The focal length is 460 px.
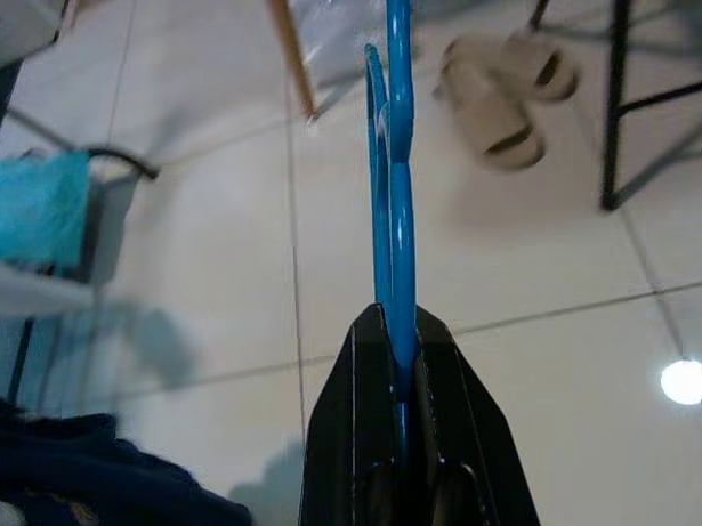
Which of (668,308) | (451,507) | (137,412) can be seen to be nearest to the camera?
(451,507)

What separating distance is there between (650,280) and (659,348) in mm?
110

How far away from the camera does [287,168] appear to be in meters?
1.08

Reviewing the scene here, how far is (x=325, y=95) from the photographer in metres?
1.13

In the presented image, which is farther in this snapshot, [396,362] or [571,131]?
[571,131]

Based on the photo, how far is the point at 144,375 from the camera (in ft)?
3.27

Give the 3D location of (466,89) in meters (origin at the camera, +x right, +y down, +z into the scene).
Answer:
(0.243, -0.365, 0.960)

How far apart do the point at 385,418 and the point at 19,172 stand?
1.38m

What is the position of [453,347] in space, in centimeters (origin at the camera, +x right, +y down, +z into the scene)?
(1.8, 1.5, 8.1)

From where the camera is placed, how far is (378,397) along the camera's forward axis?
0.07m

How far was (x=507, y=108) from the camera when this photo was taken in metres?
0.92

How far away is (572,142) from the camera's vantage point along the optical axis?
2.797 feet

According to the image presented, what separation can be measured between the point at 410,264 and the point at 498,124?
92.5 cm

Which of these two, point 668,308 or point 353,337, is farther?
point 668,308

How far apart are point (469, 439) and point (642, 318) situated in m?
0.77

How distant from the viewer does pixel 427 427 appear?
0.225 feet

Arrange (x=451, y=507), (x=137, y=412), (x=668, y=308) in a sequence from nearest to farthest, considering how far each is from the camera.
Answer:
(x=451, y=507), (x=668, y=308), (x=137, y=412)

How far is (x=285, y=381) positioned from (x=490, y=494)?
837 mm

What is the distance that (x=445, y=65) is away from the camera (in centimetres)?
99.6

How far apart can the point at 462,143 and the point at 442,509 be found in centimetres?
93.8

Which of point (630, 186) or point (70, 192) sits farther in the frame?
point (70, 192)

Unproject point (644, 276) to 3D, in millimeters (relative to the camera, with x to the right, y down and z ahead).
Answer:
(468, 22, 727)

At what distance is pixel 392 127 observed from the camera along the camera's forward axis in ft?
0.27
